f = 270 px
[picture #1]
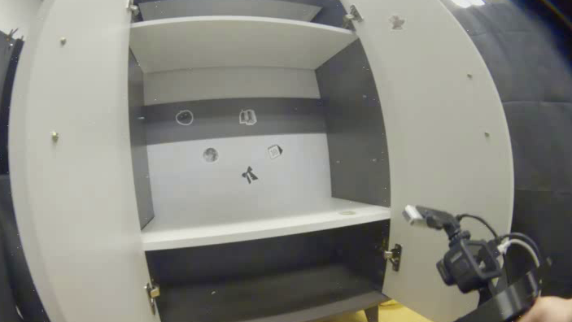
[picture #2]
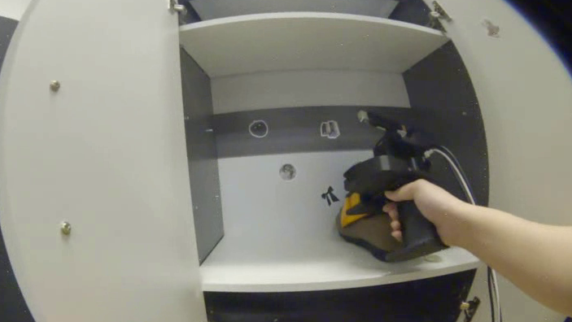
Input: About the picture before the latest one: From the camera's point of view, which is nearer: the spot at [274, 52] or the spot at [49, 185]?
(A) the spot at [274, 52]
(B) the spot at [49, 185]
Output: (B)
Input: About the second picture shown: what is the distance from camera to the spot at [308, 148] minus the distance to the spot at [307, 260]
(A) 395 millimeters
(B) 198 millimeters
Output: (B)
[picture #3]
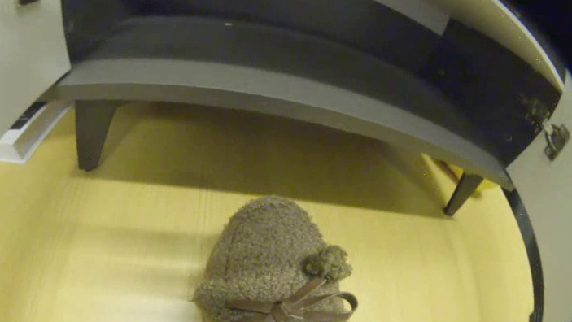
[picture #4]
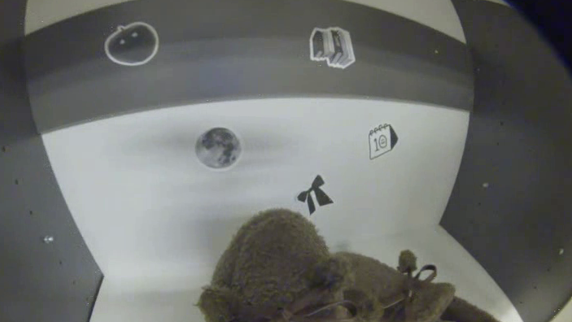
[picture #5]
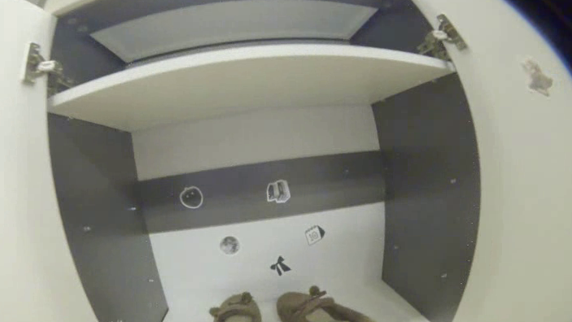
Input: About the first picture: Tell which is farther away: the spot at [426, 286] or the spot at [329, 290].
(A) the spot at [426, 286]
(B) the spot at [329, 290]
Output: (B)
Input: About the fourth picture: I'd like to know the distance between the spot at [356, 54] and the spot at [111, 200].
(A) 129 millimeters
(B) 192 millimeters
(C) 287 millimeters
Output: (C)
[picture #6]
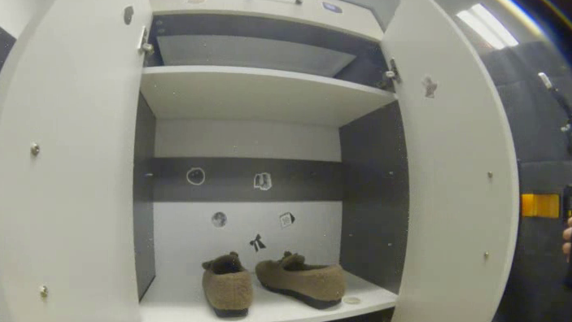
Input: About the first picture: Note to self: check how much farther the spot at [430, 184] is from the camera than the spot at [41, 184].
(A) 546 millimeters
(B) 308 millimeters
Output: (B)
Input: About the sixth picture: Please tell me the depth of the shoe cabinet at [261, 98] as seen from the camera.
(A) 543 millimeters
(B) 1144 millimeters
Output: (A)
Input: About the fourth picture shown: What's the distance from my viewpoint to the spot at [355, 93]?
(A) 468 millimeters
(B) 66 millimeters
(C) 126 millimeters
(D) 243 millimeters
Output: (D)
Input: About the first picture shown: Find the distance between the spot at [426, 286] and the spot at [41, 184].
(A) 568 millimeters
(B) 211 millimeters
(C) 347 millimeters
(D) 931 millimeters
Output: (A)
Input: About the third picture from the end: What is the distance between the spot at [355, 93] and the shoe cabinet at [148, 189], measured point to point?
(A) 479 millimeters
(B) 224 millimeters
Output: (B)
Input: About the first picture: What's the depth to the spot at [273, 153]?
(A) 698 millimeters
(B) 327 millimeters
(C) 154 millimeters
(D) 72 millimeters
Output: (A)
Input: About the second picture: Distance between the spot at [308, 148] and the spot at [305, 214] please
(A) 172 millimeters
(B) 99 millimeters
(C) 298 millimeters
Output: (A)
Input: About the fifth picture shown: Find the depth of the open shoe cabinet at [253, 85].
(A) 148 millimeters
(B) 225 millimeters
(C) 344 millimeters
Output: (C)
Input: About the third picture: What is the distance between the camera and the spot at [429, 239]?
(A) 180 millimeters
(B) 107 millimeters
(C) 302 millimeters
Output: (C)
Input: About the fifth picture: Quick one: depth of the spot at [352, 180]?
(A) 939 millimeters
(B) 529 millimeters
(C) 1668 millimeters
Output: (B)
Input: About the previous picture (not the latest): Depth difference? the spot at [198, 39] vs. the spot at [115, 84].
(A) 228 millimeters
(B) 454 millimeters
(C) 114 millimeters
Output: (A)
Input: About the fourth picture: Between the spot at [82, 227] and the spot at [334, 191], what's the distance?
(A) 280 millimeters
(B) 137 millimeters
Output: (A)
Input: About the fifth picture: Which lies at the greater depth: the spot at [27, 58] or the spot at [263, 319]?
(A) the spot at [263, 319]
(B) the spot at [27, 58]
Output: (A)
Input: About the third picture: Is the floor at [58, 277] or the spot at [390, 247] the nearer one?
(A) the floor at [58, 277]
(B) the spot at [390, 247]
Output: (A)
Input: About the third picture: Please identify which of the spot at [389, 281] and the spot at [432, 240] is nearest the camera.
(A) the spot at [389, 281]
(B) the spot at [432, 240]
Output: (A)
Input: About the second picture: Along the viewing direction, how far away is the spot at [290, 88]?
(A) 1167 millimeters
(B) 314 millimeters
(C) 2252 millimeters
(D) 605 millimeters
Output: (D)
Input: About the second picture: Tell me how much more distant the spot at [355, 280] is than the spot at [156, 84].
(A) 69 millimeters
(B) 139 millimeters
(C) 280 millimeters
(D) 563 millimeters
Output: (A)
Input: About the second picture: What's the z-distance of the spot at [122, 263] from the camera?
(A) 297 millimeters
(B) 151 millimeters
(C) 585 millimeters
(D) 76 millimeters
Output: (B)
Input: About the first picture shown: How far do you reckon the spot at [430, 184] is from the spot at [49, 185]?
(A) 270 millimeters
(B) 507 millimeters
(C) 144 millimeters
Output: (B)
